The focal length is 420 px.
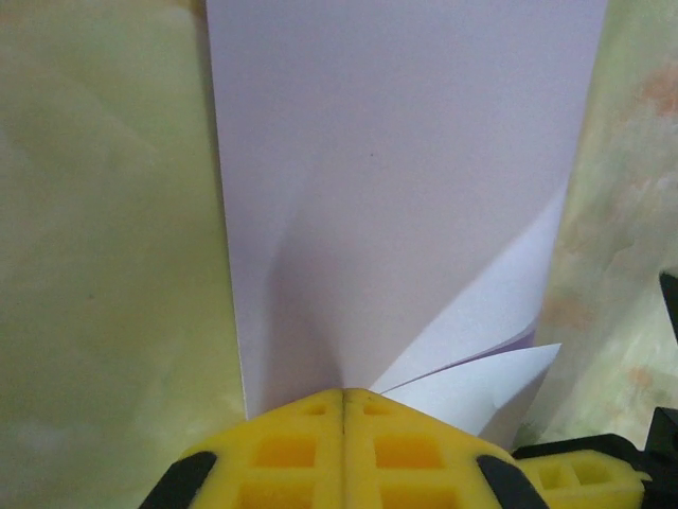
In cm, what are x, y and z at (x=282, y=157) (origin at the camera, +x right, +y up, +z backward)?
(-1.0, 1.7, -7.2)

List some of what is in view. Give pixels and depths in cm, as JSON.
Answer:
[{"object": "sheet", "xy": [403, 191], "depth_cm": 9.1}]

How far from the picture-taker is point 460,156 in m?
0.100

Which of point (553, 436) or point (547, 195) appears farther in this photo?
point (553, 436)

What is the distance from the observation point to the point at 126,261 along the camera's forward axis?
61mm

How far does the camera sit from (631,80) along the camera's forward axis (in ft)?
0.476

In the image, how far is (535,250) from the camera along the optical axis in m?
0.133

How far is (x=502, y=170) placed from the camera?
0.112 metres

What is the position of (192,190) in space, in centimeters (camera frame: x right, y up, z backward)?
(-2.3, 1.0, -6.4)

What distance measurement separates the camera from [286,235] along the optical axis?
0.076 metres

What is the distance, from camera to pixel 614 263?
0.583ft

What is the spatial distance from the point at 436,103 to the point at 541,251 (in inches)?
2.79

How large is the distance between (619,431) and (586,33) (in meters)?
0.233

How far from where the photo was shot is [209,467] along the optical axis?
6.0 cm

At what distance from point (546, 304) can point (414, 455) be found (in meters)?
0.098

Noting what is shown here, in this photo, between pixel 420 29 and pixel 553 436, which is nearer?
pixel 420 29

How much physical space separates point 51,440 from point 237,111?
0.186 ft

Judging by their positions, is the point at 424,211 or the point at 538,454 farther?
the point at 538,454
